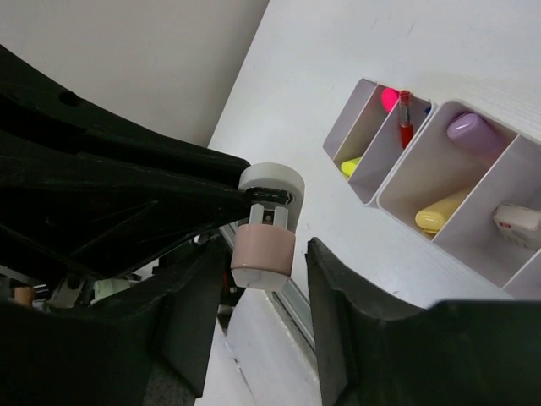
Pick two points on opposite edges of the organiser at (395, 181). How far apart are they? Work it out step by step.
Physical size ≈ 9.6 cm
Edges: (421, 237), (494, 118)
Size in pixels = √((494 − 421)² + (237 − 118)²) = 140 px
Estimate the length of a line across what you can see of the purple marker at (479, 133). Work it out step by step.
Physical size ≈ 2.3 cm
Edges: (466, 150), (487, 124)
Size in pixels = √((487 − 466)² + (150 − 124)²) = 33 px
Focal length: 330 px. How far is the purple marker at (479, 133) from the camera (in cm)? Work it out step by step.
Distance from the camera = focal length × physical size / size in pixels = 330 × 2.3 / 33 = 23.0 cm
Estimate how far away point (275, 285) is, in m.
0.118
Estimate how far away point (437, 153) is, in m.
0.258
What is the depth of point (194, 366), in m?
0.091
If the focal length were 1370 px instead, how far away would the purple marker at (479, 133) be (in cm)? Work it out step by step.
Distance from the camera = focal length × physical size / size in pixels = 1370 × 2.3 / 33 = 95.5 cm
